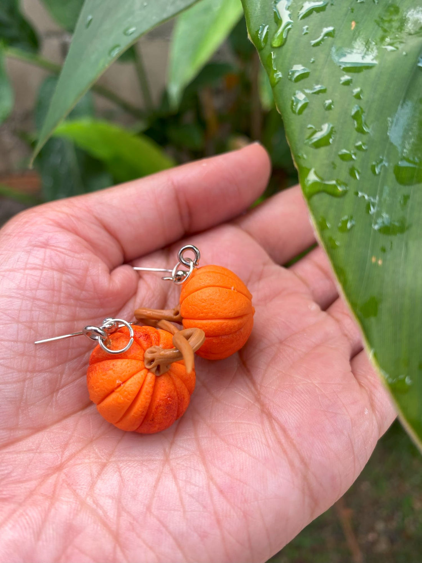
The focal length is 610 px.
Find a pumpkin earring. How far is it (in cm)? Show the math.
Pixel: (139, 372)
Endpoints: (38, 340), (190, 396)
Size in pixels = √((190 − 38)² + (396 − 340)²) = 162 px
Physical size ≈ 3.4 cm
Depth = focal length × physical size / size in pixels = 610 × 3.4 / 162 = 12.8 cm
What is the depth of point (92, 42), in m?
0.115
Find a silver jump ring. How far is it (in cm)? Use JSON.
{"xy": [113, 328], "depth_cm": 13.6}
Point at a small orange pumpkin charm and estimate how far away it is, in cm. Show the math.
Pixel: (207, 305)
Endpoints: (134, 267), (246, 341)
Size in pixels = √((246 − 134)² + (341 − 267)²) = 134 px
Physical size ≈ 3.0 cm
Depth = focal length × physical size / size in pixels = 610 × 3.0 / 134 = 13.7 cm
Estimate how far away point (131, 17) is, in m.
0.113
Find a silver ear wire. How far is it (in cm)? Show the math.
Pixel: (100, 334)
Endpoints: (35, 342), (132, 332)
Size in pixels = √((132 − 35)² + (342 − 332)²) = 98 px
Physical size ≈ 2.1 cm
Depth = focal length × physical size / size in pixels = 610 × 2.1 / 98 = 13.1 cm
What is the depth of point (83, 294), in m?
0.146
